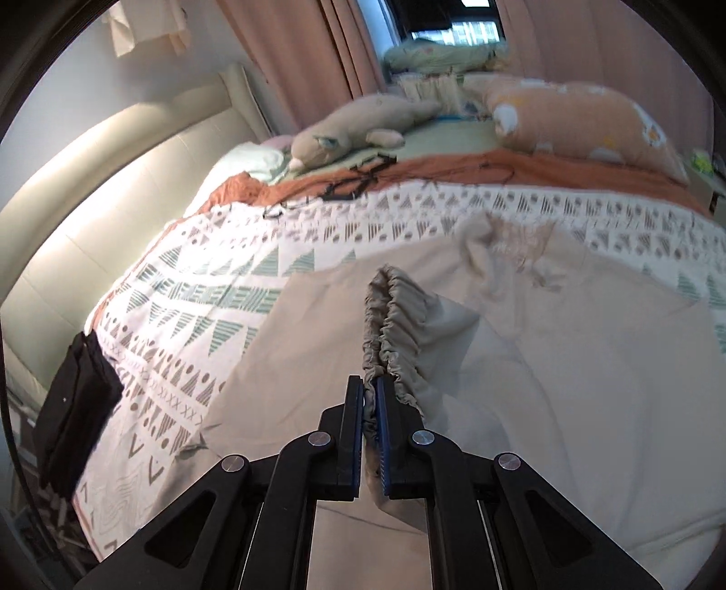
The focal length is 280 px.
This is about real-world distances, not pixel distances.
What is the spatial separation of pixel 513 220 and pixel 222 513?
1.594ft

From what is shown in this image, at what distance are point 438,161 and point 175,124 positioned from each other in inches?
45.52

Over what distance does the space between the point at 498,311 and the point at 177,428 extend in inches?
17.56

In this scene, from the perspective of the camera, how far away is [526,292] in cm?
29.8

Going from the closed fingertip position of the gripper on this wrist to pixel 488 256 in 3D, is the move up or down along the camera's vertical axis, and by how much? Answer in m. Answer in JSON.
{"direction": "up", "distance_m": 0.108}

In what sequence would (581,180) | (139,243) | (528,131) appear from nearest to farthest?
(581,180) → (528,131) → (139,243)

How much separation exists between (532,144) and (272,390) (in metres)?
0.784

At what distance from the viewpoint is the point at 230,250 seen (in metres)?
0.627

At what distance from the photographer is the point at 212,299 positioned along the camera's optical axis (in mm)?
498

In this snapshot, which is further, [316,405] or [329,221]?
[329,221]

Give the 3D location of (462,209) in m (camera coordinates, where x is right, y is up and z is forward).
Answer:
(0.167, 0.180, 0.446)

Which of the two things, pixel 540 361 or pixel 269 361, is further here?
pixel 269 361

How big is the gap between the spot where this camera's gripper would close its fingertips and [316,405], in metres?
0.167

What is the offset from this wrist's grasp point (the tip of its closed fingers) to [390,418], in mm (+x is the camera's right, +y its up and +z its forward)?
(7, 2, -42)

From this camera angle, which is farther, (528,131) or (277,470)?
(528,131)

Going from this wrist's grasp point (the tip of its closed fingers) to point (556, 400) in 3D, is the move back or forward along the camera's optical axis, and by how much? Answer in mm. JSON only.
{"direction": "forward", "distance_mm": 74}

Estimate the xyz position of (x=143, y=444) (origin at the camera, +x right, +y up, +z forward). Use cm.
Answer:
(-34.0, -20.2, 28.7)

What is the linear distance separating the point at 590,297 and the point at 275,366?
39.9 centimetres

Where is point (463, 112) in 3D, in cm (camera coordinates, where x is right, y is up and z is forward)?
(44.7, 92.1, 98.6)

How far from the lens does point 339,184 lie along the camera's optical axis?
2.239ft

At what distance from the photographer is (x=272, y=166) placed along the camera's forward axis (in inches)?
38.36

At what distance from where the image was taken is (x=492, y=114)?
598 millimetres

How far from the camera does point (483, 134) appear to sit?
746 mm

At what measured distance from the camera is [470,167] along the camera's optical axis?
56.9cm

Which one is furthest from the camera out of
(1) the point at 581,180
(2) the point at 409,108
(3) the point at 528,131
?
(2) the point at 409,108

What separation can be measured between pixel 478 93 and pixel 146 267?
1463 millimetres

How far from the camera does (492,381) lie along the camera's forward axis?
0.752ft
